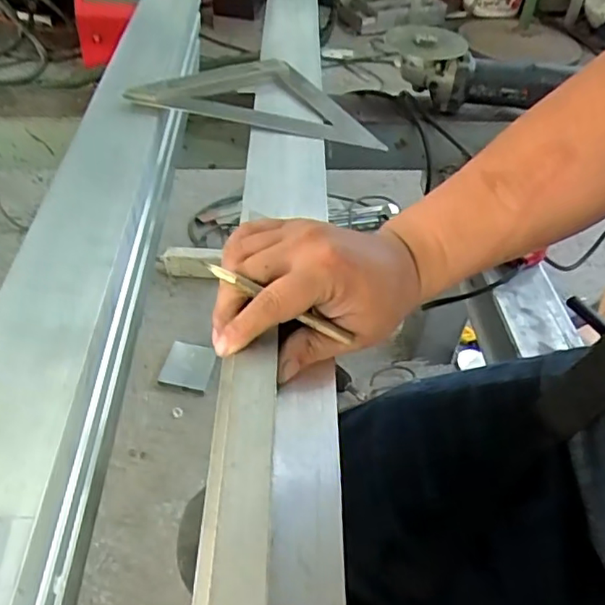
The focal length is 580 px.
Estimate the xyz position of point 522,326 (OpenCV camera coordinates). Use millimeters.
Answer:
(244, 27, 642)

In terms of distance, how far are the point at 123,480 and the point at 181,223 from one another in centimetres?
61.1

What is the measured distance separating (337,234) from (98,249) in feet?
0.617

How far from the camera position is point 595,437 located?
340 millimetres

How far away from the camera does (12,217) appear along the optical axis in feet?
4.148

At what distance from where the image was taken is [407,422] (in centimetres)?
43.7

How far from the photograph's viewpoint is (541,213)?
37.1 cm

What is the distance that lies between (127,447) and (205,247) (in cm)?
42.1

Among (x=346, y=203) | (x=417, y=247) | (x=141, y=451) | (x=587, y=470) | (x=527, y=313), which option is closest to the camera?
(x=587, y=470)

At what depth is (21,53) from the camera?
5.763 feet

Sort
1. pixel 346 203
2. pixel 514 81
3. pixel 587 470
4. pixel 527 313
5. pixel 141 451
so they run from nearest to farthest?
pixel 587 470 < pixel 527 313 < pixel 514 81 < pixel 141 451 < pixel 346 203

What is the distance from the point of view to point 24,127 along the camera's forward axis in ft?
2.451

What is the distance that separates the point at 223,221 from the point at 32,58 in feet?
3.170

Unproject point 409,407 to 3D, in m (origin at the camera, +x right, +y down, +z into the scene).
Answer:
(0.083, 0.081, 0.447)

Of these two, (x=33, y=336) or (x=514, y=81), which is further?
(x=514, y=81)

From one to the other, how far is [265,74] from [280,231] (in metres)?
0.317

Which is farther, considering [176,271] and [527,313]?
[176,271]

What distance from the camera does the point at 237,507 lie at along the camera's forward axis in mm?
267

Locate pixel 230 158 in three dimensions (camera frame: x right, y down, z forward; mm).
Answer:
(-100, -201, 804)

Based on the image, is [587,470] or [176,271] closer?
[587,470]

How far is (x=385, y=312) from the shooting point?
0.351 metres

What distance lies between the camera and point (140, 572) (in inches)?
30.03

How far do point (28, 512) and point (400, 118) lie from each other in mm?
665
